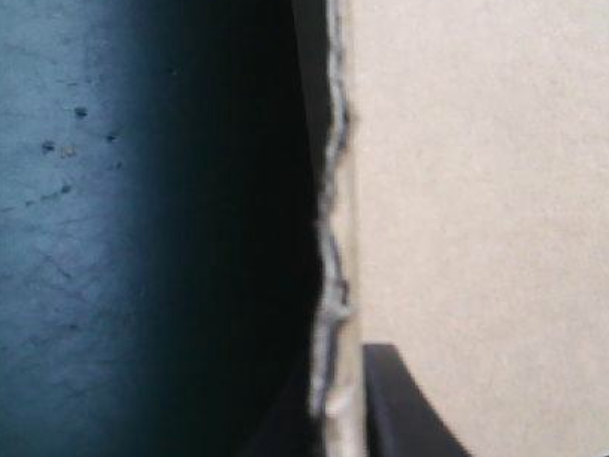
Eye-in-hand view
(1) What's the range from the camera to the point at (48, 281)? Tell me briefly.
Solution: Depth: 199 millimeters.
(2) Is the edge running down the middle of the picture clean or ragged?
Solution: It is ragged, with a rough, wavy, torn-looking line along it.
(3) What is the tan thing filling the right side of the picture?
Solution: A piece of cardboard
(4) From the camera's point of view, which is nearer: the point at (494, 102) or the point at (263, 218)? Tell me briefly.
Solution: Should be the point at (263, 218).
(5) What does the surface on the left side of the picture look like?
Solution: It is a dark blue-green surface with small dark pits and scratches.
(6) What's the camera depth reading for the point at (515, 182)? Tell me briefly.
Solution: 255 millimeters, roughly.
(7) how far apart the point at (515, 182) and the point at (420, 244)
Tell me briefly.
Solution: Looks like 47 millimeters.
